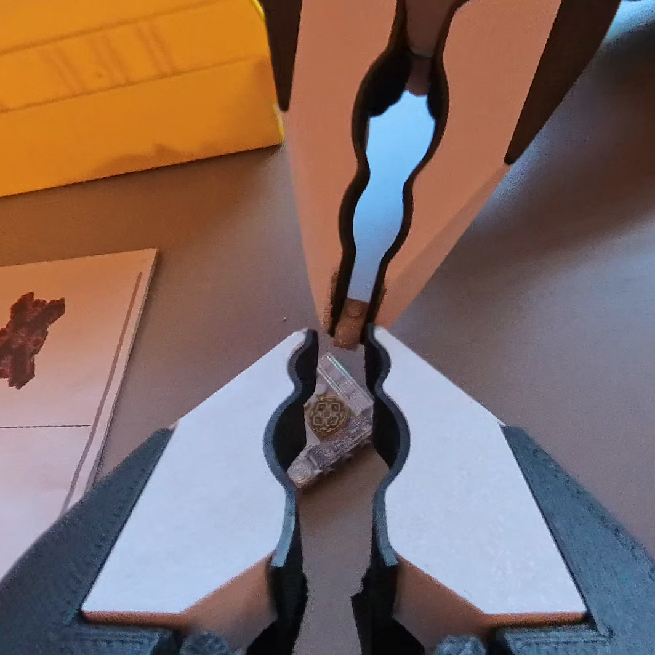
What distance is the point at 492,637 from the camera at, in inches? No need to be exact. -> 2 in.
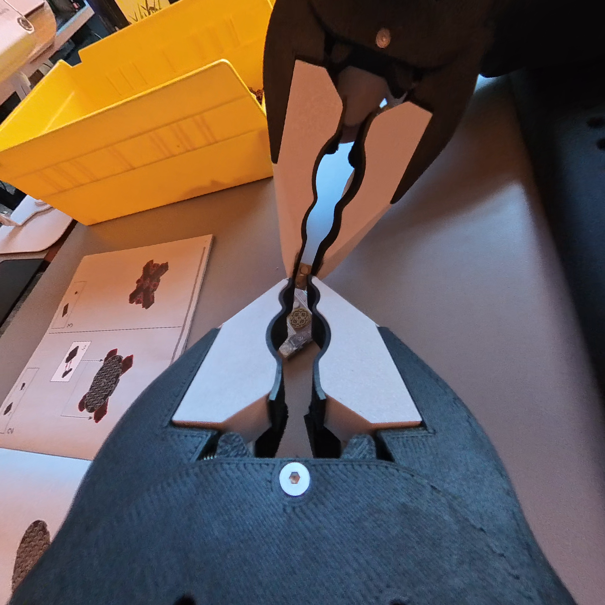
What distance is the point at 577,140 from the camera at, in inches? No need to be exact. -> 6 in.
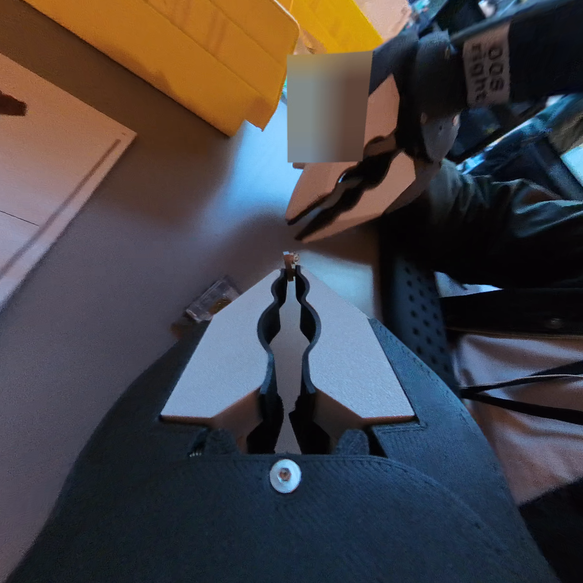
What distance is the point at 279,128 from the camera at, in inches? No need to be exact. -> 12 in.
